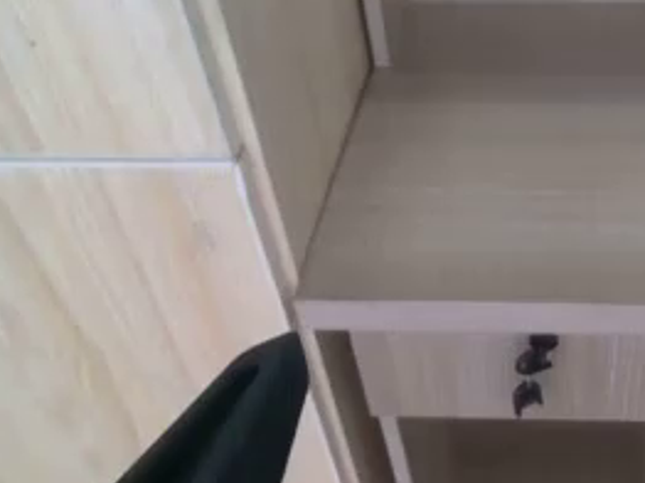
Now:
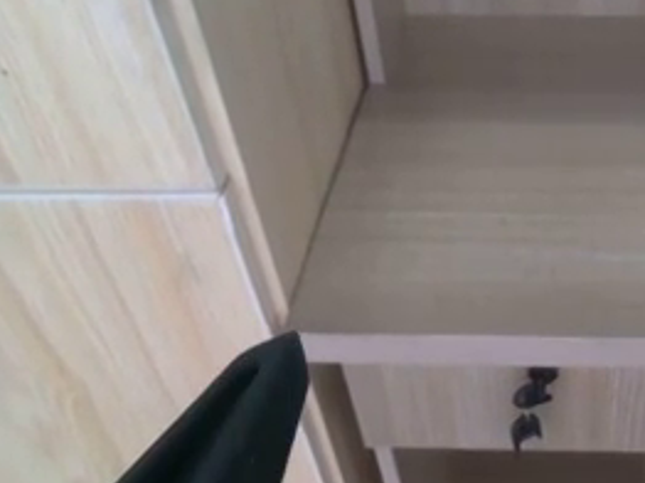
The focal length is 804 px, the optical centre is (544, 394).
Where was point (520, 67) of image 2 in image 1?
[521, 52]
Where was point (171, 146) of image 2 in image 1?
[189, 115]
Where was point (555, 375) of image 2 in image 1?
[555, 343]
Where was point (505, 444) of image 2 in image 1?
[507, 413]
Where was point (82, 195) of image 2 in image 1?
[103, 163]
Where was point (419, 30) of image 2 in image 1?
[423, 16]
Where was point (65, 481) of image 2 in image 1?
[79, 451]
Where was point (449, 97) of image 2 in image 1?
[452, 80]
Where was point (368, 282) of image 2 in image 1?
[375, 253]
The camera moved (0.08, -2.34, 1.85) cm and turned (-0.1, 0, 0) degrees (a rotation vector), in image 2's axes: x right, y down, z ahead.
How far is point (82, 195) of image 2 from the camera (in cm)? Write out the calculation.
Match in image 1: (103, 163)
Lens distortion: small
Corrected for the turn = (103, 163) rotated by (0.1, 0, 0) degrees = (103, 161)
Parallax in y = 161 - 195 = -34 px
Pixels from centre = 161 - 394 = -233 px
Depth = (focal length * move down - pixels from centre * move ahead) / parallax = (804 * (-2.34) - (-233) * 1.85) / (-34) = (-1881.36 - (-431.05)) / (-34) = -1450.31 / (-34) = 42.7 cm
